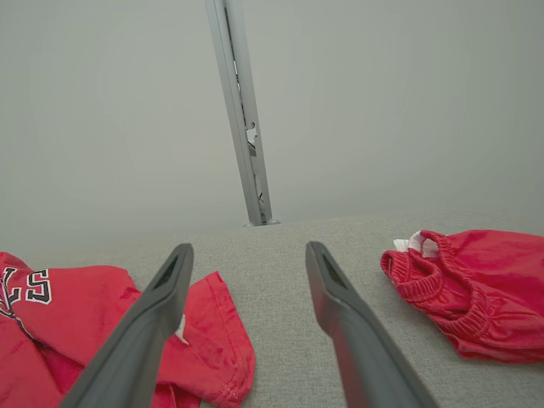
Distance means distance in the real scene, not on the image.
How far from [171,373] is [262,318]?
9.7cm

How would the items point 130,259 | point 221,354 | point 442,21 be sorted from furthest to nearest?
1. point 442,21
2. point 130,259
3. point 221,354

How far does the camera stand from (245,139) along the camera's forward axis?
27.53 inches

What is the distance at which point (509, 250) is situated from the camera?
0.865ft

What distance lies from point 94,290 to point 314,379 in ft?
0.779

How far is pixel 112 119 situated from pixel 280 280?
0.619 metres

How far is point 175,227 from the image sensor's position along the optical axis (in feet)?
2.527

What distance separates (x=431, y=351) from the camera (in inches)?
8.25

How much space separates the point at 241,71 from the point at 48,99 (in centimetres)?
48.4

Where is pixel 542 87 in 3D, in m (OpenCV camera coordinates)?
(0.570, -0.246, 0.633)

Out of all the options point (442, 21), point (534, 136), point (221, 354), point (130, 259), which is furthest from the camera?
point (534, 136)

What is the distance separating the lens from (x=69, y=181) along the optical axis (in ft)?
2.374

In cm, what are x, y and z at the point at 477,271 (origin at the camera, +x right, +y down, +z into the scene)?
(17.8, 5.9, 25.0)

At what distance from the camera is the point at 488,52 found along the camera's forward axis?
61.6cm

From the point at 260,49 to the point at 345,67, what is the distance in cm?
18.8

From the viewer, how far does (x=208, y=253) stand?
0.388 metres

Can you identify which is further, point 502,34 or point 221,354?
point 502,34

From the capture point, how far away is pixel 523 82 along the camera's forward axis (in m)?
0.631

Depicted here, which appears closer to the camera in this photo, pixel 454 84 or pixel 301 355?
pixel 301 355

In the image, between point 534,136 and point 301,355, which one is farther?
point 534,136

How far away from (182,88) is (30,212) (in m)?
0.598

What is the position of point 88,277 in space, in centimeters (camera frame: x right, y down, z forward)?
(-20.8, 8.4, 29.2)

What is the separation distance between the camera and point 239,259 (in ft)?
1.172
